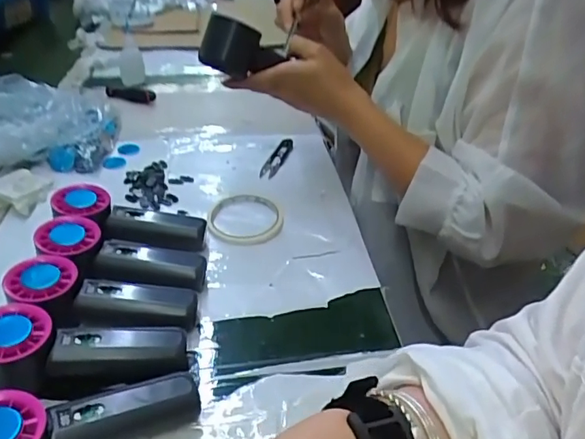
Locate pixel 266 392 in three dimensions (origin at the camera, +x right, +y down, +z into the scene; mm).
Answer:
(-21, 137, 409)

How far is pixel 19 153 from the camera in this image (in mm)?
647

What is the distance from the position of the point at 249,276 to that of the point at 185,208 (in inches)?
5.18

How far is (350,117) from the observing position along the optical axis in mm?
545

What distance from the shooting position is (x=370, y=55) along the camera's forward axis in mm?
704

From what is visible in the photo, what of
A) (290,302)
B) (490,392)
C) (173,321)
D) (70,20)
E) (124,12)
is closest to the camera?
(490,392)

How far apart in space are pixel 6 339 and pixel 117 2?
3.537ft

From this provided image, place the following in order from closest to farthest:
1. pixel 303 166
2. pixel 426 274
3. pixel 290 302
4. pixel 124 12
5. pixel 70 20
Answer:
1. pixel 290 302
2. pixel 426 274
3. pixel 303 166
4. pixel 124 12
5. pixel 70 20

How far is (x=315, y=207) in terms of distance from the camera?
2.043 feet

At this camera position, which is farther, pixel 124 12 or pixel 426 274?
pixel 124 12

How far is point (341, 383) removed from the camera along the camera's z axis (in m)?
0.42

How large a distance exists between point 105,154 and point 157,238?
0.752ft

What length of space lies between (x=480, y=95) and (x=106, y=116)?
488 millimetres

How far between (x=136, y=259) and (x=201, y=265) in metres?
0.06

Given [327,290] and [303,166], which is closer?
[327,290]

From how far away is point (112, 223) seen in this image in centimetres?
52.0

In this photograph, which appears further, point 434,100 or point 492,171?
point 434,100

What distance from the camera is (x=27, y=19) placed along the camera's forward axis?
4.161ft

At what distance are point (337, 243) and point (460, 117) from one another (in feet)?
0.59

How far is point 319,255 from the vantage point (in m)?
0.56

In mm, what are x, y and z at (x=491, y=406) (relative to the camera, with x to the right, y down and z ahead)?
(107, 101, 279)

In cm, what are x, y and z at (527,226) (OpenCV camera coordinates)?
(22.5, 0.7, 49.9)

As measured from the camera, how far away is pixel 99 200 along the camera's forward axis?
1.747 feet
